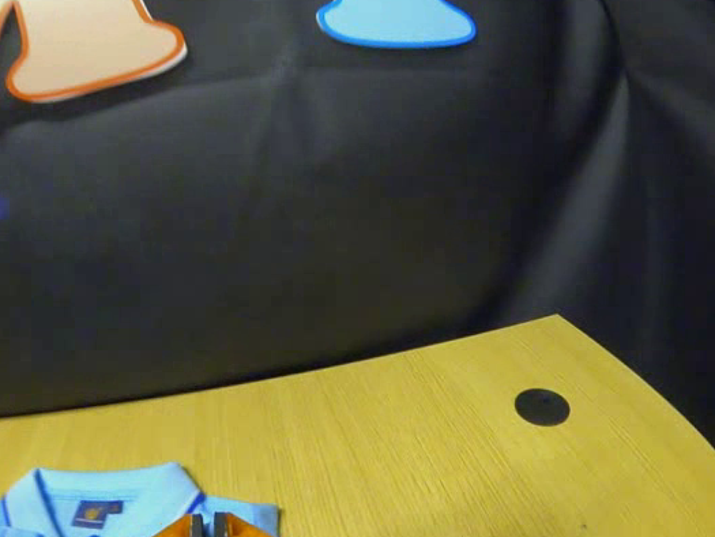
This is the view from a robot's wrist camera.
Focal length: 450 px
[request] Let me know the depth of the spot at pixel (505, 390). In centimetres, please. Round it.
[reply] The camera is 39 centimetres from the spot at pixel (505, 390).
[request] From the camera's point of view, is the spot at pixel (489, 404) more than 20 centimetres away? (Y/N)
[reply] Y
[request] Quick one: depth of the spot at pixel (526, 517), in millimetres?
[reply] Roughly 247 millimetres.
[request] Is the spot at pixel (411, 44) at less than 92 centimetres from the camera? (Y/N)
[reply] Y
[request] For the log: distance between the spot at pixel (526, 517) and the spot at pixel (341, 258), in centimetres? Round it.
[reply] It's about 29 centimetres.
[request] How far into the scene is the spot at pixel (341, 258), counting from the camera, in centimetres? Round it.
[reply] Estimated at 40 centimetres.
